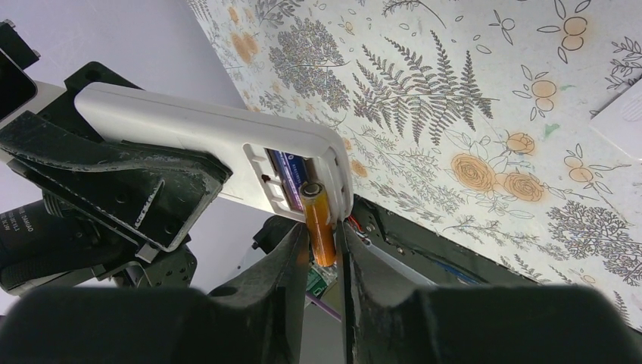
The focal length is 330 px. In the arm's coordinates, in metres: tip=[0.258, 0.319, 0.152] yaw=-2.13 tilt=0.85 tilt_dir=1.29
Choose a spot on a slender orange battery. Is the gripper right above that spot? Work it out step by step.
Slender orange battery: at (313, 189)
Spot straight below the gripper: (501, 69)
Error right in the picture ≈ -0.005 m
Error up in the picture ≈ 0.029 m (measured parallel to the ground, though from here the point appears below the landing spot)
Picture right, in the arm's axes = (cos(yaw), sin(yaw)) = (cos(-2.13), sin(-2.13)) = (-0.531, -0.848)
Picture up, in the arm's axes = (-sin(yaw), cos(yaw)) = (0.848, -0.531)
Move = error right · picture right + error up · picture up = -0.005 · (-0.531, -0.848) + 0.029 · (0.848, -0.531) = (0.027, -0.011) m
Target = tip + move = (0.258, 0.319) + (0.027, -0.011) = (0.285, 0.308) m
Distance to move = √(0.027² + (-0.011)²) = 0.029 m
Lined up (within 0.02 m)? 0.029 ≥ 0.02, so no
